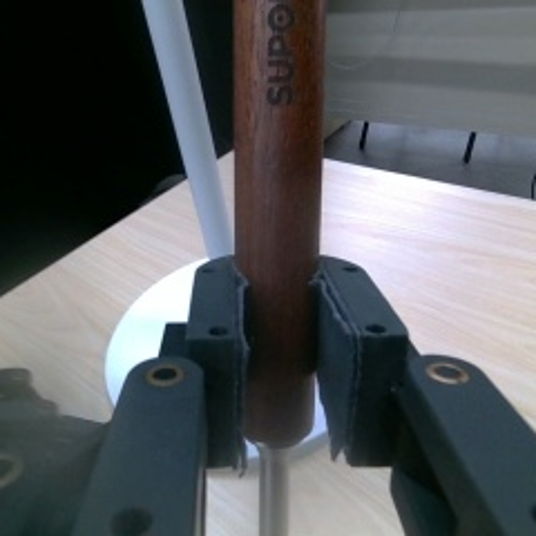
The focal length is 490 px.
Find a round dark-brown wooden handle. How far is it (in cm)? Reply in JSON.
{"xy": [280, 25], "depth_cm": 8.3}
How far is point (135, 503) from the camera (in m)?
0.047
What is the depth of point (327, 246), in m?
0.442
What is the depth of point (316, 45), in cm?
8.4
